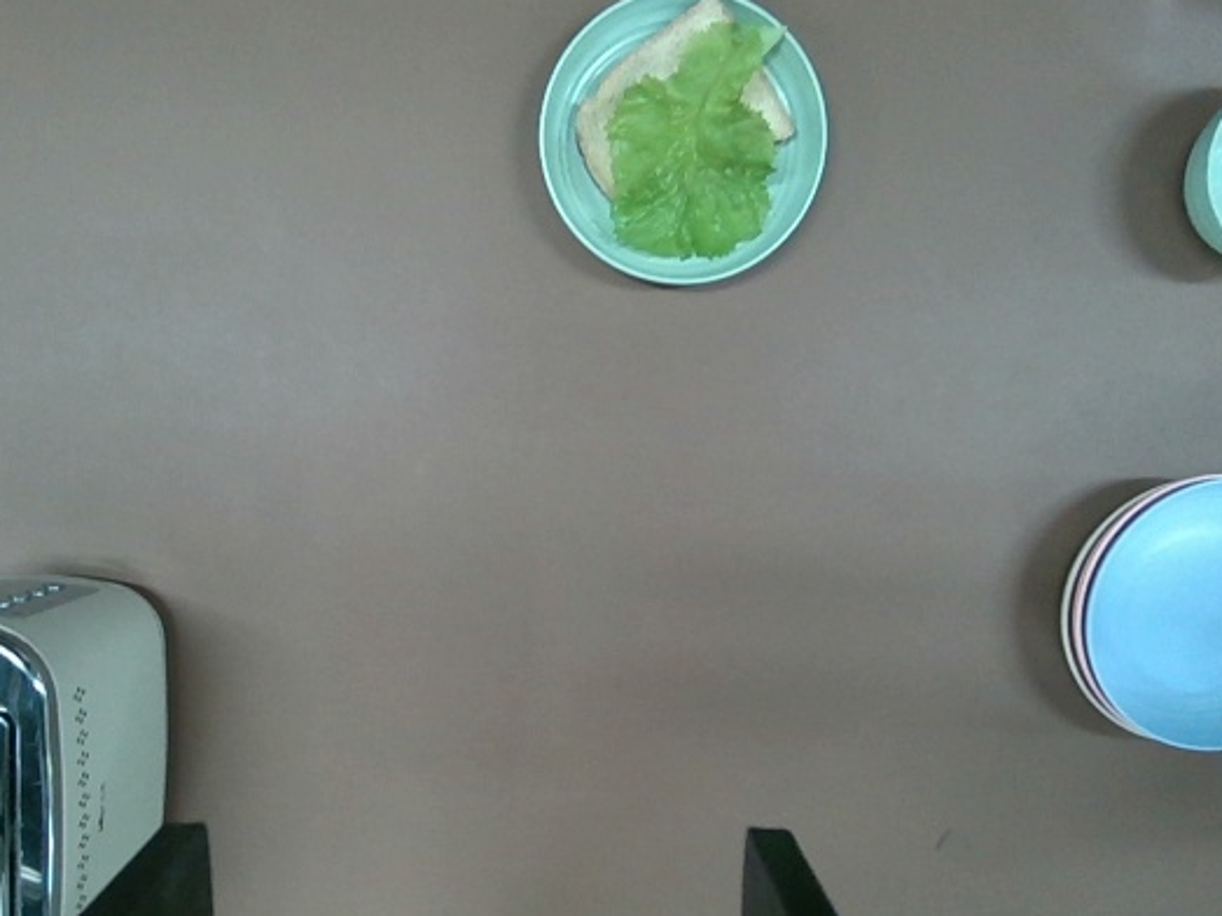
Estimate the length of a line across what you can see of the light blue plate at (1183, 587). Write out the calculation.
True size ~ 19.0 cm
Opposite edges: (1178, 491), (1178, 746)
Apparent size = 746 - 491 = 255 px
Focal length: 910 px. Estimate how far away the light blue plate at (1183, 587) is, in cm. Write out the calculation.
Distance from the camera = focal length * true size / apparent size = 910 * 19.0 / 255 = 67.8 cm
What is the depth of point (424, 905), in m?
0.71
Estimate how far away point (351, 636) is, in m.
0.68
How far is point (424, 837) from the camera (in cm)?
70.1
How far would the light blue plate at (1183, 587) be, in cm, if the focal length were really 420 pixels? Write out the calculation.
Distance from the camera = focal length * true size / apparent size = 420 * 19.0 / 255 = 31.3 cm
